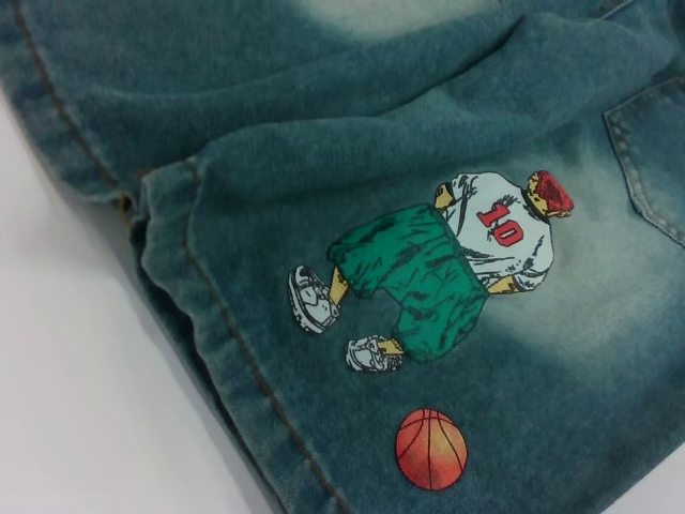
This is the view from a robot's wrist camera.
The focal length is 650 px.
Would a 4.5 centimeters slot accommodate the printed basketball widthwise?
Yes

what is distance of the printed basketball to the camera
Approximately 22.3 centimeters

